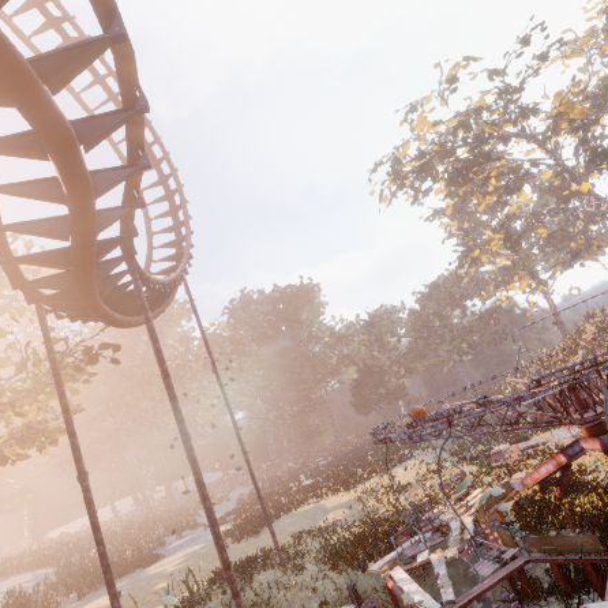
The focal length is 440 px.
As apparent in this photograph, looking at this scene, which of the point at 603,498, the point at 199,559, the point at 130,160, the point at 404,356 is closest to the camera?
the point at 130,160

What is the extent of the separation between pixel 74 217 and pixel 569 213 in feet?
226

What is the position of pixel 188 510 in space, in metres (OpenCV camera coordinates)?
(-12.92, 23.15, 47.32)

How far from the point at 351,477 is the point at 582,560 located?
21.0 metres

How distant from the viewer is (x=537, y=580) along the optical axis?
952cm

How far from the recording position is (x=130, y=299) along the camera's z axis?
35.9 ft

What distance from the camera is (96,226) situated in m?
6.38

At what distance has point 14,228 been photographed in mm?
6373

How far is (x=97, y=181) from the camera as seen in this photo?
620cm

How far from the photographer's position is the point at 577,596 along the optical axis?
805 centimetres

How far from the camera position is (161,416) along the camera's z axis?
56.8 meters

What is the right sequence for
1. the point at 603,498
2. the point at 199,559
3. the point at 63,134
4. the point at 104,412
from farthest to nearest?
the point at 104,412 → the point at 199,559 → the point at 603,498 → the point at 63,134

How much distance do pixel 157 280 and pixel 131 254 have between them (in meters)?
4.72

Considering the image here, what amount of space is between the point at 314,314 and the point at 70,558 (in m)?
44.7

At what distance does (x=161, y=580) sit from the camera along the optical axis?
20.6 meters

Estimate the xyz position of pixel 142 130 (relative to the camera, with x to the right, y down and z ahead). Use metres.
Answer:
(-2.37, -2.52, 6.47)

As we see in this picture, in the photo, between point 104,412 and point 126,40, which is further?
point 104,412

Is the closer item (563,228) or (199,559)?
(199,559)

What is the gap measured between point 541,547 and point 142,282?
10382 millimetres

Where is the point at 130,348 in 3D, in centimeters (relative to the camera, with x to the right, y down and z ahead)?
(-2627, 683, 6498)

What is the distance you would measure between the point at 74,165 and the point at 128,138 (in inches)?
62.0

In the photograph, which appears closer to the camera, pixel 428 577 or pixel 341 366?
pixel 428 577

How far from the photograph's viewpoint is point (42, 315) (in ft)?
30.7
